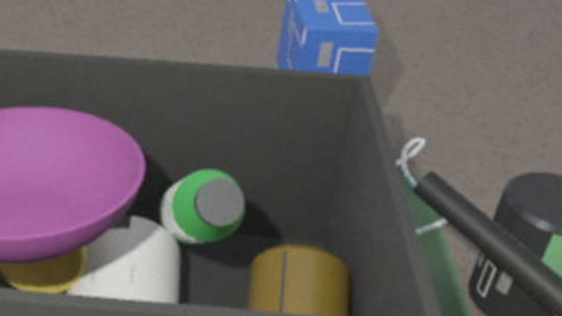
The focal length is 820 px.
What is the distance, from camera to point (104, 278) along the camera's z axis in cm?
55.4

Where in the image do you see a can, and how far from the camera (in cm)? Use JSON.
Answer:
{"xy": [552, 235], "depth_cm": 63.5}

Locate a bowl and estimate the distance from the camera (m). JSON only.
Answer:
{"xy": [20, 183], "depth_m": 0.561}

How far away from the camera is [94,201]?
54.7cm

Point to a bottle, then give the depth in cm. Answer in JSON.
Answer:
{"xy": [203, 207], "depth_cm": 50.9}

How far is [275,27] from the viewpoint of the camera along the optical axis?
1063 mm

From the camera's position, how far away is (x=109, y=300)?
426mm

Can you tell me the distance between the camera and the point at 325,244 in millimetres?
731

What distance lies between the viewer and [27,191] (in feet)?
1.822

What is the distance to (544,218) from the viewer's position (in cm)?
63.9

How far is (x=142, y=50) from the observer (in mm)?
975
